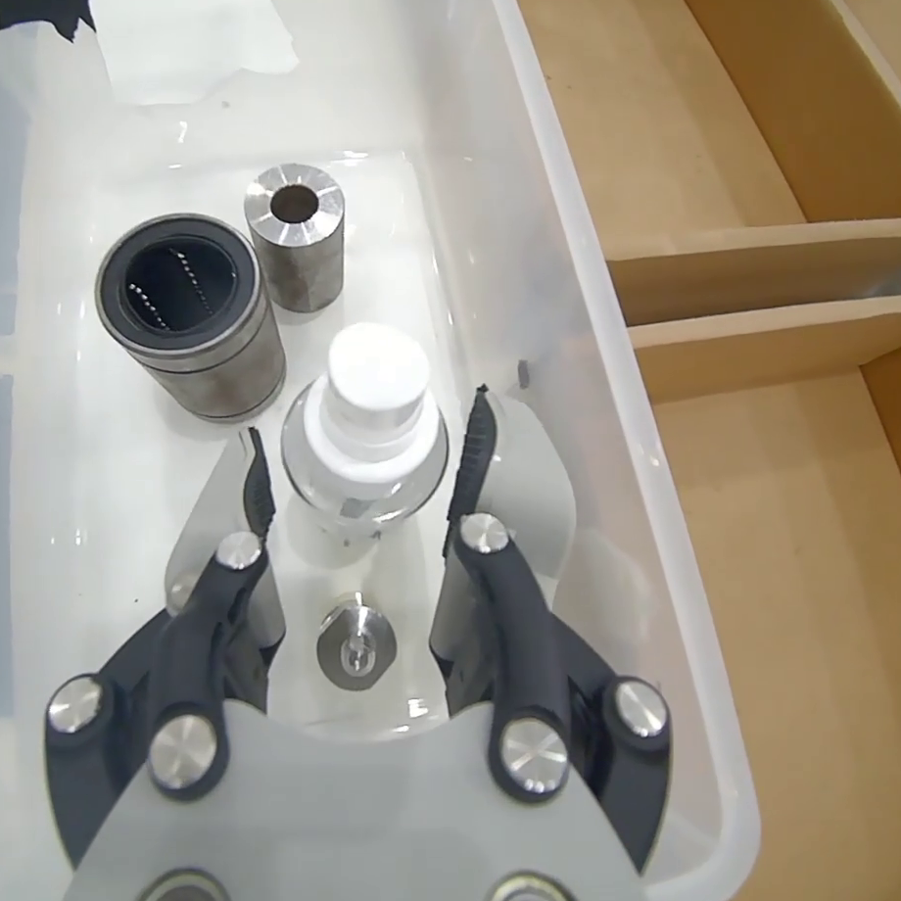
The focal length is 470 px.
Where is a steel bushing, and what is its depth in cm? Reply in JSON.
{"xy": [297, 237], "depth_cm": 17.2}
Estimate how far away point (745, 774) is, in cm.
8.9
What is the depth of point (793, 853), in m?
0.164
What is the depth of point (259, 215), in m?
0.173
